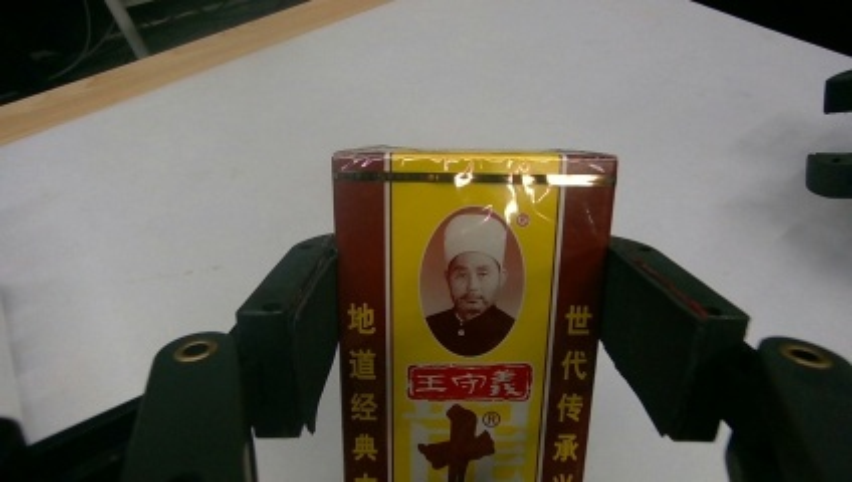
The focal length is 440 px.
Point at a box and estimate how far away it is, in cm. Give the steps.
Position in the image: (471, 227)
Edge pixels: (340, 314), (597, 314)
Size in the image = 597 - 340 = 257 px
Real size ≈ 5.3 cm
Distance from the camera = focal length * real size / size in the image = 440 * 5.3 / 257 = 9.1 cm
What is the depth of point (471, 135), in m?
0.28
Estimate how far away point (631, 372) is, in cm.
8.1
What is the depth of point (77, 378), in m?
0.19
